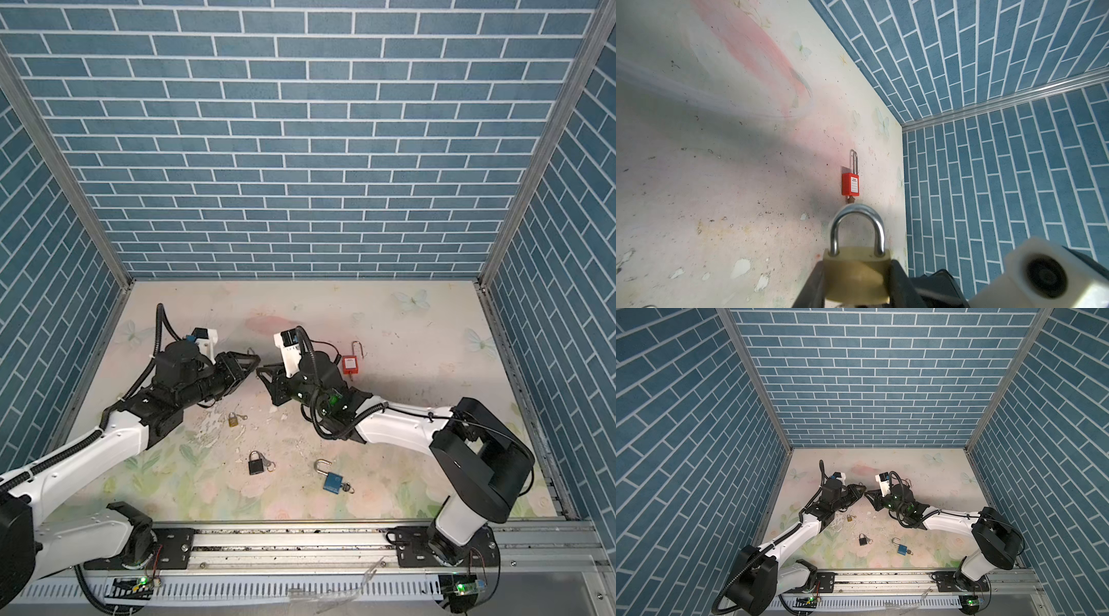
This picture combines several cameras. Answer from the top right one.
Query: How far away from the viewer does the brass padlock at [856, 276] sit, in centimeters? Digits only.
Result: 8.5
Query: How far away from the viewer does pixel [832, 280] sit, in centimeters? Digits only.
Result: 8.6
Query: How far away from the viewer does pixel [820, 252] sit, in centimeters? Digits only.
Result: 30.4
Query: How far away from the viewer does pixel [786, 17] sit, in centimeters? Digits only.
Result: 30.1
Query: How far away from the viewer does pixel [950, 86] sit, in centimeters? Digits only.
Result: 61.3
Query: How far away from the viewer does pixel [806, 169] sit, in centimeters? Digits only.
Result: 29.8
